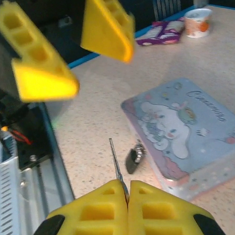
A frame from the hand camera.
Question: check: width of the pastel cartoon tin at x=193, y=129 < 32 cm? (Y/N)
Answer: Y.

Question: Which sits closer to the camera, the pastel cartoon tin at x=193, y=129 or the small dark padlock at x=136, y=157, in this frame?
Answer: The pastel cartoon tin.

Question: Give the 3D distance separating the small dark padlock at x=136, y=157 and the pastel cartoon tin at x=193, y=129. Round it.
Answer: Around 10 cm.

